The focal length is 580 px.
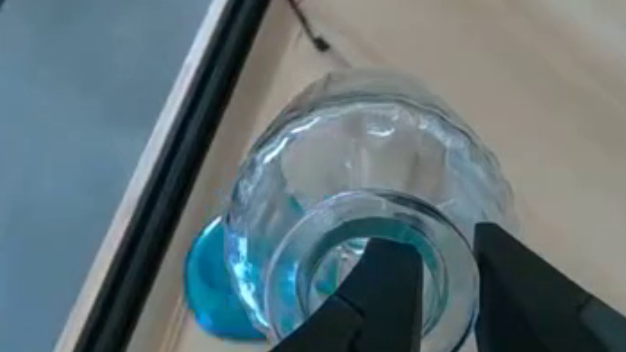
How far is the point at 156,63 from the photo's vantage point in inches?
59.47

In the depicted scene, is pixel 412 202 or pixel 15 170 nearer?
pixel 412 202

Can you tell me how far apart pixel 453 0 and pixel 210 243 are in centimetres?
19.0

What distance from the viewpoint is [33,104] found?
1.573 meters

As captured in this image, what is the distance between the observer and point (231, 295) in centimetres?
26.0

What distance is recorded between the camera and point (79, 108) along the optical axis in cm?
153.2

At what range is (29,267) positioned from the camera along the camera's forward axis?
142.7 centimetres

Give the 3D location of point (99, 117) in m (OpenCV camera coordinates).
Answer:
(-0.516, -0.147, 1.505)

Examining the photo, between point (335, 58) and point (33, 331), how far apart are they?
1237 millimetres

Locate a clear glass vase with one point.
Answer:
(367, 172)

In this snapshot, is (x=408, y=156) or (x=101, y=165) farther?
(x=101, y=165)

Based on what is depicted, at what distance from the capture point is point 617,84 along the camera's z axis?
0.282 m

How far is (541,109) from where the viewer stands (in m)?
0.291

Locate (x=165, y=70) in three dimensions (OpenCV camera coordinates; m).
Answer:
(-0.359, -0.264, 1.497)

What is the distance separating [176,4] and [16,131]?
0.506 metres

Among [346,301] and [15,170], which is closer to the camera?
[346,301]

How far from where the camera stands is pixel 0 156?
154.9 cm

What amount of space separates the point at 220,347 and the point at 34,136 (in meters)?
1.361
